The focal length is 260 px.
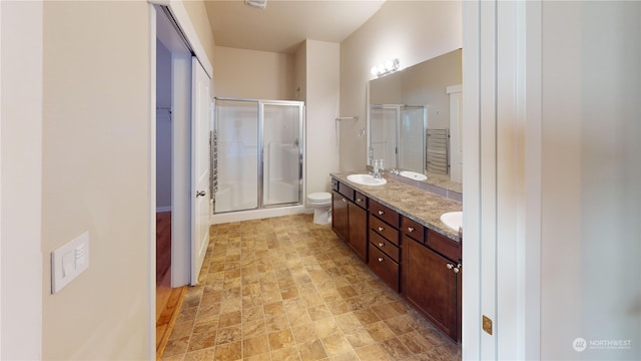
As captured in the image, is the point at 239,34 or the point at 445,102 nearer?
the point at 445,102

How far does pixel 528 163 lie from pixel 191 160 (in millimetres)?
2346

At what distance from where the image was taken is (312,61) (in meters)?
4.36

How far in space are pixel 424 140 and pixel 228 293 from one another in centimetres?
235

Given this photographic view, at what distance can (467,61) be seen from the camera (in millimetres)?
592

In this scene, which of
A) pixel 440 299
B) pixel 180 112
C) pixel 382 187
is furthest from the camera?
pixel 382 187

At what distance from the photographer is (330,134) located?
4.59 meters

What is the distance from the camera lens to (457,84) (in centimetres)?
221

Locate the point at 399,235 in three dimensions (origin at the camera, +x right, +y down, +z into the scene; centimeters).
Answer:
(60, 42, 202)

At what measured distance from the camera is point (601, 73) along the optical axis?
0.63 metres

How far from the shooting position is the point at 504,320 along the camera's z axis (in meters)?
0.55

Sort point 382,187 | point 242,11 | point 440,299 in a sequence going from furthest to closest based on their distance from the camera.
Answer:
point 242,11 → point 382,187 → point 440,299

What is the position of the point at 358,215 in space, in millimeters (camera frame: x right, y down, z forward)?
(389, 358, 2725)

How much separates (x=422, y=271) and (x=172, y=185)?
211cm

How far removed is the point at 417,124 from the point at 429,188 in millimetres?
689

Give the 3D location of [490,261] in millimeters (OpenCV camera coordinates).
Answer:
(364, 173, 564)

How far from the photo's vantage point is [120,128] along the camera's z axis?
1062 mm

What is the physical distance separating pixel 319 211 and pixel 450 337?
2705 mm

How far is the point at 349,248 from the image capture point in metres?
3.10

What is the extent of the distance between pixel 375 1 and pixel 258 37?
6.47 feet

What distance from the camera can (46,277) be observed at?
666 millimetres

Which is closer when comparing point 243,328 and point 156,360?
point 156,360

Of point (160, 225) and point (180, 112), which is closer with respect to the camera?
point (180, 112)
